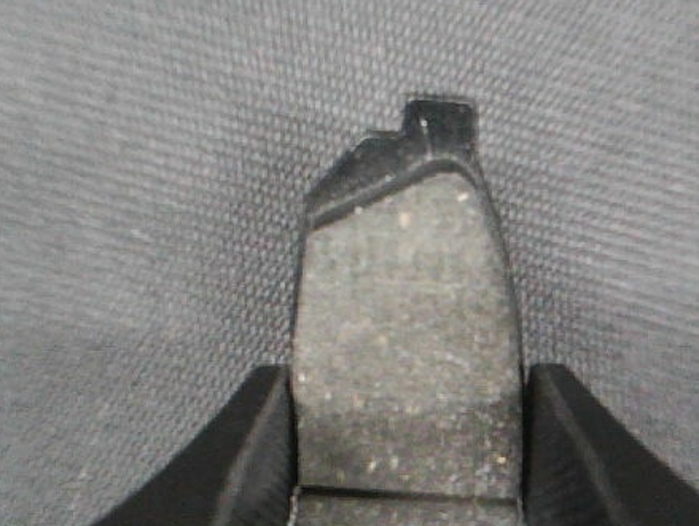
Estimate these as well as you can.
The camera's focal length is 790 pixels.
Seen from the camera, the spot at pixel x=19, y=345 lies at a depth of 16.8 centimeters.
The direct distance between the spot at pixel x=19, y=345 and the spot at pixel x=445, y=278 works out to 9.7 centimeters.
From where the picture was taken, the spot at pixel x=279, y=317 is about 16.3 centimeters away.
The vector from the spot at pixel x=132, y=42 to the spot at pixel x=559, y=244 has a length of 9.2 centimeters.
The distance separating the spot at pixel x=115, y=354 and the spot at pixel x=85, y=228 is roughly 2.6 centimeters.
